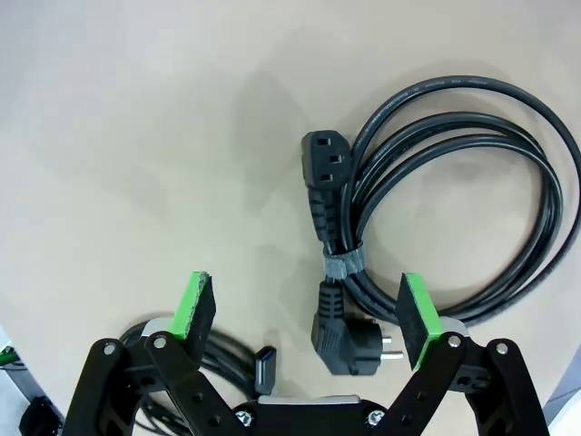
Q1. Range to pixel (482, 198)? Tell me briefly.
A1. 16.0 centimeters.

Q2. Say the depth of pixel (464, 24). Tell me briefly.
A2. About 12.4 centimeters from the camera.

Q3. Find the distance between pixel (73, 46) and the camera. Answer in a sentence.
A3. It's about 13.5 centimeters away.

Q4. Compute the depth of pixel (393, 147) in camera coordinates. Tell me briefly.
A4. Roughly 14.8 centimeters.

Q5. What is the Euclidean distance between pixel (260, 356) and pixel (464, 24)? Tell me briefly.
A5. About 22.6 centimeters.

